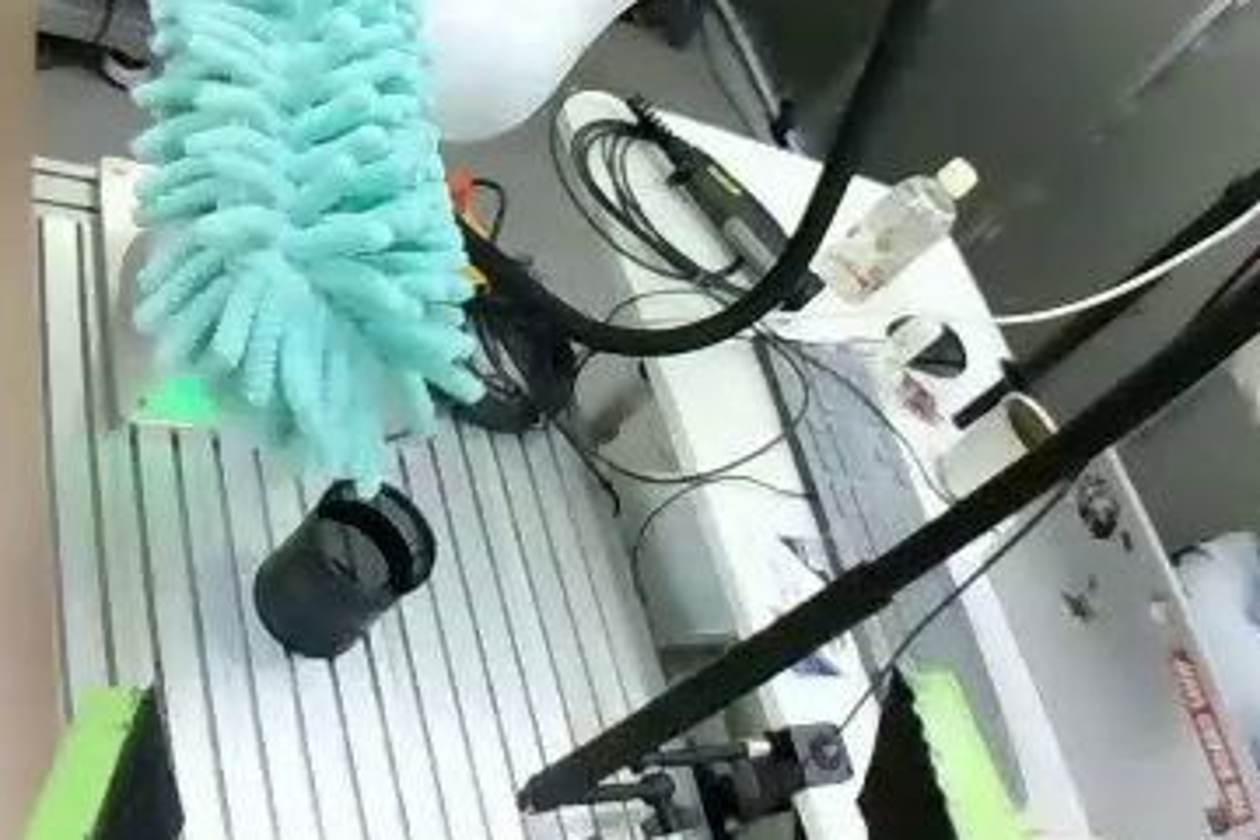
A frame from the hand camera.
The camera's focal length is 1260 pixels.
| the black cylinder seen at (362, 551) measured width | 0.065 m. |
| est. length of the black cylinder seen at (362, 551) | 0.104 m. |
